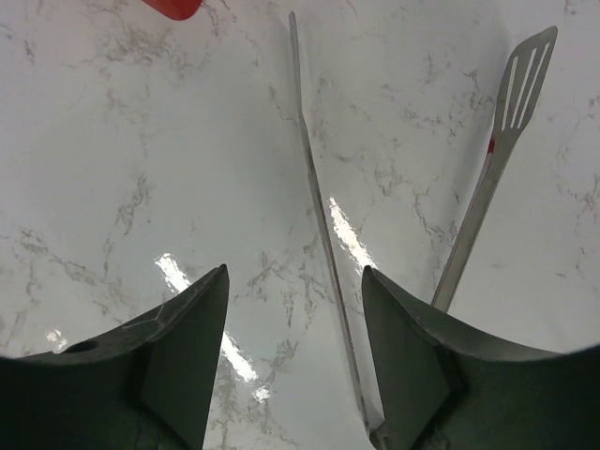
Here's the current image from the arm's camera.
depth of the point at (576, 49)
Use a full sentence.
From where the picture was taken, the point at (576, 49) is about 0.228 metres away.

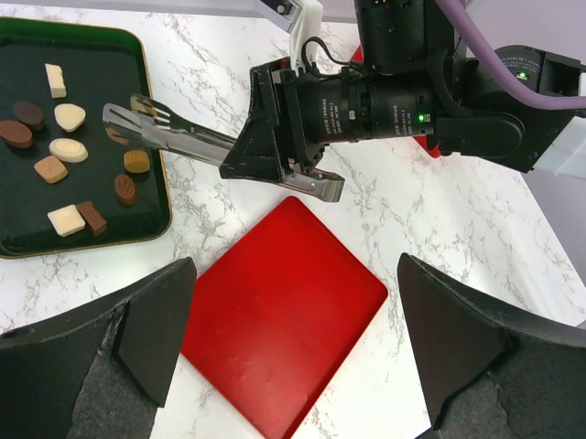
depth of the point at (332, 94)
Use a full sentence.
From where the picture was taken, the point at (332, 94) is about 0.293 metres away.

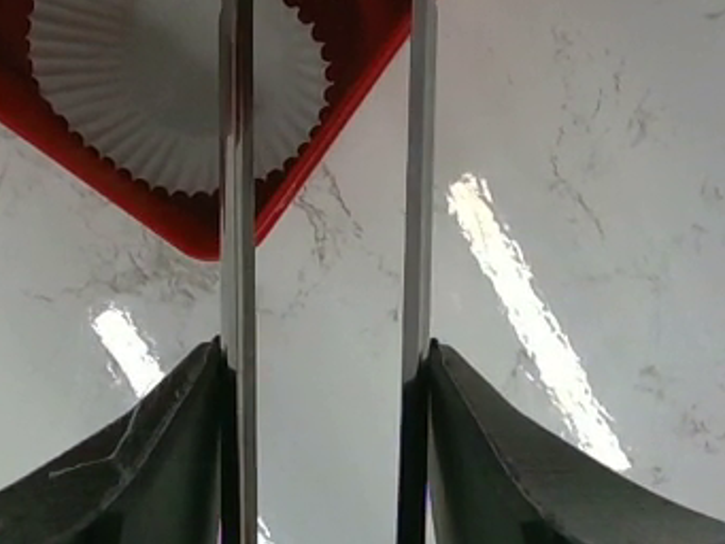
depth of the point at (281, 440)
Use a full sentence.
From where the picture was taken, the point at (281, 440) is about 0.268 metres away.

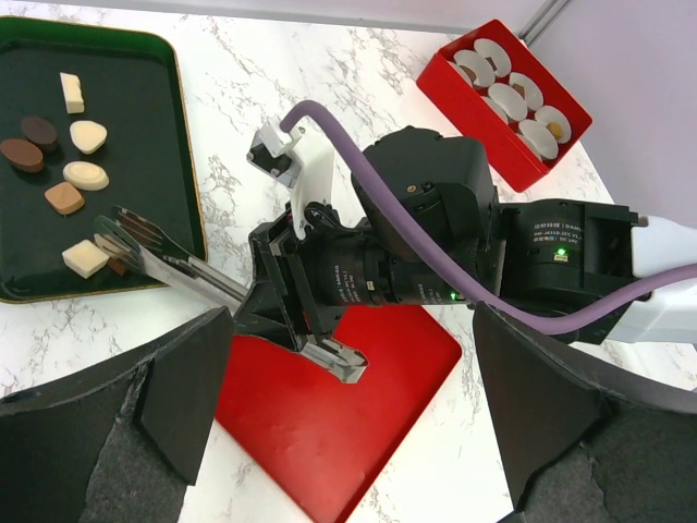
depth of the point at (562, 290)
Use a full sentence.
From where the picture was taken, the point at (562, 290) is about 0.225 metres away.

